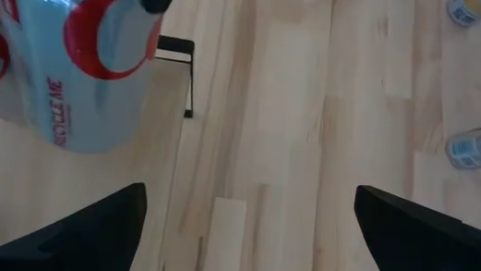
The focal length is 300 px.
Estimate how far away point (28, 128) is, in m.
0.228
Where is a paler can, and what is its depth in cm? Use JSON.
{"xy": [83, 30], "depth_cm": 10.9}
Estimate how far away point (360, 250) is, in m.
0.393
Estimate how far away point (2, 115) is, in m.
0.209
